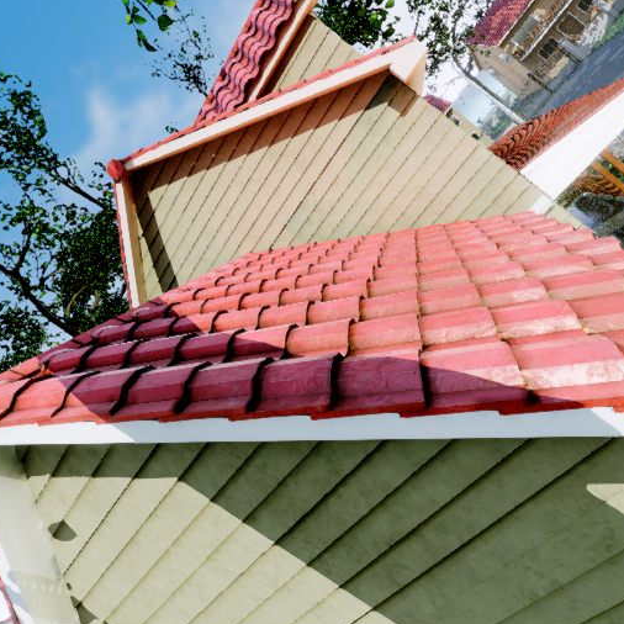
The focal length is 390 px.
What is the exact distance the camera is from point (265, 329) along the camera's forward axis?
2.79 meters

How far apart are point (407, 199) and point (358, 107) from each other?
65.0 inches

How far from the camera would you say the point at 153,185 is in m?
7.42

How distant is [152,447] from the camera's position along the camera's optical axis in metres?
2.65

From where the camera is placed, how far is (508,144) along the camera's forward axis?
943 cm

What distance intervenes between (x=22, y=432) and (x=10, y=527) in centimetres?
106

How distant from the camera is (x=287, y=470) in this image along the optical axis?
2.44 m

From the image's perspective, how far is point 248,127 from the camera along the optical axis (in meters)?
6.65

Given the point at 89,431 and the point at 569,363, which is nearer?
the point at 569,363

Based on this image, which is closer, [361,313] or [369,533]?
[369,533]

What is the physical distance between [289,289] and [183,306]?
1108 millimetres

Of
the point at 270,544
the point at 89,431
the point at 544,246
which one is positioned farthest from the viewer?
the point at 544,246

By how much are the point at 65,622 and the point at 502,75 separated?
59610 mm

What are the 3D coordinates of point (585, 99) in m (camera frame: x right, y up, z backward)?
(4.92, 3.84, -6.86)

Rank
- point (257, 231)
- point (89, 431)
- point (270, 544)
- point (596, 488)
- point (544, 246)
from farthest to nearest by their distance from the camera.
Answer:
point (257, 231)
point (544, 246)
point (270, 544)
point (89, 431)
point (596, 488)

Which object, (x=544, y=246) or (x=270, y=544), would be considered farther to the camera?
(x=544, y=246)

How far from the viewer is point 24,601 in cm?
306

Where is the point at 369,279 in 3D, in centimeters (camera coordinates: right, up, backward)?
(54, 32, -371)

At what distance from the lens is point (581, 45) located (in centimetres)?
3100

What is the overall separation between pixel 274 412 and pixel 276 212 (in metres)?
5.58

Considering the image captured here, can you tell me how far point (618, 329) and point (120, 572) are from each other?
12.5 ft

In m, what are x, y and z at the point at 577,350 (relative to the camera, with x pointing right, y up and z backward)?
(1.18, -0.17, -1.74)

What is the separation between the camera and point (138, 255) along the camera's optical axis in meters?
7.91
